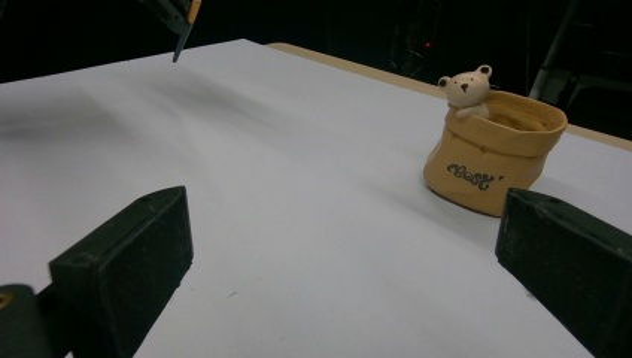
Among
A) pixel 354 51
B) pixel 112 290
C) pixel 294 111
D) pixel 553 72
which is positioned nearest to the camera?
pixel 112 290

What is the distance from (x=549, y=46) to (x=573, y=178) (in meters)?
1.507

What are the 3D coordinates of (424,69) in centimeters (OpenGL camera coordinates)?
(65.2, 65.5, -194.1)

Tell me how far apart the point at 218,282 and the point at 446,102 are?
1.223 ft

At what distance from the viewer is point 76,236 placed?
234mm

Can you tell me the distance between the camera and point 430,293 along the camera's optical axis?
0.650 ft

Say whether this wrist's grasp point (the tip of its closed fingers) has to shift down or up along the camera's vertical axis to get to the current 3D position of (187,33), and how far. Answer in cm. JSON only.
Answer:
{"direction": "up", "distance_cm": 15.0}

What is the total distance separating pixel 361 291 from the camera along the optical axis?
199 millimetres

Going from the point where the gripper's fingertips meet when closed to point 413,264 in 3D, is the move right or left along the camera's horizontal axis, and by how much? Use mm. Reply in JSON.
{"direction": "right", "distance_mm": 56}

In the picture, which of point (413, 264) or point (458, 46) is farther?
point (458, 46)

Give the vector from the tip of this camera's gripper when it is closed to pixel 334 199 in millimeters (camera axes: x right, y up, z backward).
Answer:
(7, -11, -157)

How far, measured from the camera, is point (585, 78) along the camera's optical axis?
122.6 cm

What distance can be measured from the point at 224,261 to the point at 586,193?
0.303m

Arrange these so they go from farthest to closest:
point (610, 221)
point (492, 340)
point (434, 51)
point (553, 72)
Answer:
point (434, 51)
point (553, 72)
point (610, 221)
point (492, 340)

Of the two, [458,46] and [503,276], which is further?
[458,46]

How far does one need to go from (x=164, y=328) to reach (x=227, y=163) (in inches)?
6.54

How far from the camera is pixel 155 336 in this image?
0.175 meters

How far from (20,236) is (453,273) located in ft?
1.002

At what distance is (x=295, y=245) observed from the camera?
22.9 cm

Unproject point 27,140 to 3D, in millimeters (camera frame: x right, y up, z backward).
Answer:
(-307, 40, -343)

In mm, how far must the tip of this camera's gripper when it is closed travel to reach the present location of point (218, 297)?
125

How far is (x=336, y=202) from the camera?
0.878ft

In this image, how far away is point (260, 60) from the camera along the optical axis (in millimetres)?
583

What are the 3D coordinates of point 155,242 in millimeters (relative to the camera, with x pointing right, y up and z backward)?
(-35, -14, -72)

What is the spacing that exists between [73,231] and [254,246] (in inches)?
5.35

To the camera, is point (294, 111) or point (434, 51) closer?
point (294, 111)

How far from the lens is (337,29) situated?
5.274ft
